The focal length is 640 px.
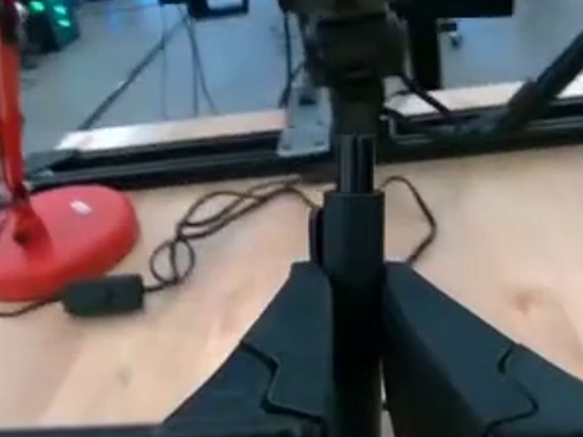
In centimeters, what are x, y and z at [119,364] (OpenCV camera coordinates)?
(-11.7, 9.9, 44.2)

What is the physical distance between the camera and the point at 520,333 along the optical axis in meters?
0.405

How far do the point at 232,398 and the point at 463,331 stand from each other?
3.1cm

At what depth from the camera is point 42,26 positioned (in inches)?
183.41

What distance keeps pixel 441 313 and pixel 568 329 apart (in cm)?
35.4

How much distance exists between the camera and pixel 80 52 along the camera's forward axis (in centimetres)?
452.7

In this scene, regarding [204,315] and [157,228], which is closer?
[204,315]

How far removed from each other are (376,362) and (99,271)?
465 millimetres

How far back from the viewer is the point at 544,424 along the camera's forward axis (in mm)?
58

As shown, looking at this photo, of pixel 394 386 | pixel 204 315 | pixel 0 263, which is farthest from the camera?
pixel 0 263

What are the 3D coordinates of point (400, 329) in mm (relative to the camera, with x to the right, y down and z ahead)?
(15, 15, 87)

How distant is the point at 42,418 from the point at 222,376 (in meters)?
0.387

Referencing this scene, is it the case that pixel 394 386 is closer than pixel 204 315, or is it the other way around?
pixel 394 386

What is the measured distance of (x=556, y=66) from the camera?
0.575 meters

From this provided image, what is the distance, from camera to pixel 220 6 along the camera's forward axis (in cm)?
37.0

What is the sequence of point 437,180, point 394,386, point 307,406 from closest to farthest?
point 307,406 → point 394,386 → point 437,180

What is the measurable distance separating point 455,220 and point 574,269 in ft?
0.345

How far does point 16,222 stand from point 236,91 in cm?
274.1

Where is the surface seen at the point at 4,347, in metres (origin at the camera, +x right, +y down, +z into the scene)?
(-0.211, 0.094, 0.479)

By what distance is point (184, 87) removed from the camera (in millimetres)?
3477

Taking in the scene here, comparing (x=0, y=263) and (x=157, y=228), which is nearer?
(x=0, y=263)

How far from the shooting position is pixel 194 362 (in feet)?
1.415

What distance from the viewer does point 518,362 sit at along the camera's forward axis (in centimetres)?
7.1
